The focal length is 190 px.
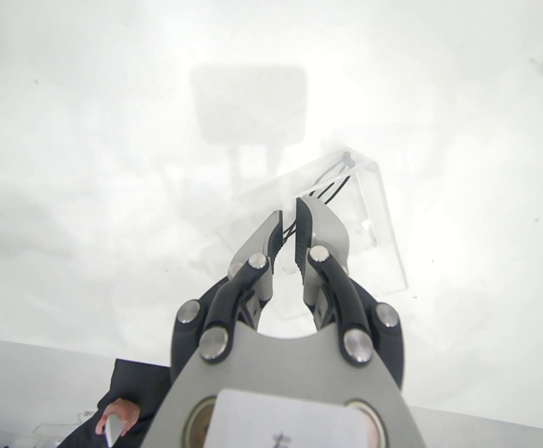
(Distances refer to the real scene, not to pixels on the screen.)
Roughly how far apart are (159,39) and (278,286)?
20.2cm

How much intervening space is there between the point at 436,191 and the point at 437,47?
89 mm

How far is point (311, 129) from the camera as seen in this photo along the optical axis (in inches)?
4.89

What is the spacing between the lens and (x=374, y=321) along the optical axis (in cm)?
6.7

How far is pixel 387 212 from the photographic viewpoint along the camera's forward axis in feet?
0.490

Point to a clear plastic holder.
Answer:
(382, 238)

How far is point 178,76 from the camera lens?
11.3 centimetres

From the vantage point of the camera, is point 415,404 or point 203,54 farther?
point 415,404

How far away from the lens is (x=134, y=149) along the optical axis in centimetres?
13.3

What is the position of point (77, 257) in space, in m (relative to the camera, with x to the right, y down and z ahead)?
(-0.200, 0.046, 0.180)

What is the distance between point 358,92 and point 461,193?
0.354 ft

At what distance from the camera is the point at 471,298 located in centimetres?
19.0

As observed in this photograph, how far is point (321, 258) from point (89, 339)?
1.134ft

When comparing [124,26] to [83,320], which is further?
[83,320]

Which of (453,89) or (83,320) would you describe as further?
(83,320)

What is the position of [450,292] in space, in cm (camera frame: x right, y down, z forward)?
(16.0, 8.1, 18.6)

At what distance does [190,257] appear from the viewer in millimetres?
176

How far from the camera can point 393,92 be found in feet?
0.374
